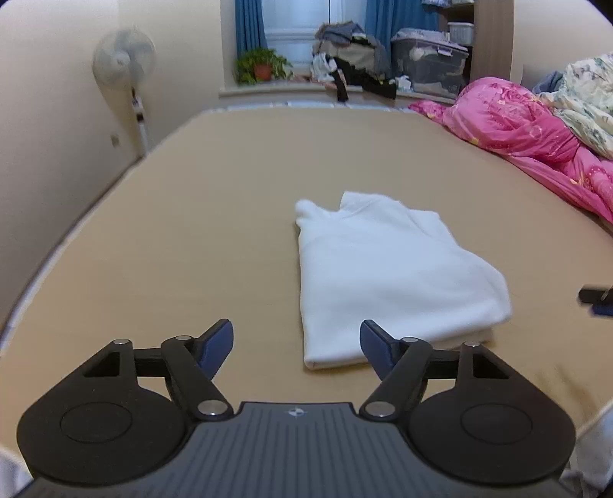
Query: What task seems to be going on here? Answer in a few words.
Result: folding laundry
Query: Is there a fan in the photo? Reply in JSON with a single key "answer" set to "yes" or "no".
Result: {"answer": "yes"}
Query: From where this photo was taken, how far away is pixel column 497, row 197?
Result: 24.1 inches
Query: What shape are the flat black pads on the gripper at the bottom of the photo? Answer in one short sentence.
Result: The black pads are round.
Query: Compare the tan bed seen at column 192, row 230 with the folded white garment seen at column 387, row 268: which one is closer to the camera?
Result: The folded white garment
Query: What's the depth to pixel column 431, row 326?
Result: 10.5 inches
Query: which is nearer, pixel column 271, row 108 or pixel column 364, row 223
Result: Pixel column 364, row 223
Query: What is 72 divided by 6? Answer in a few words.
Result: twelve
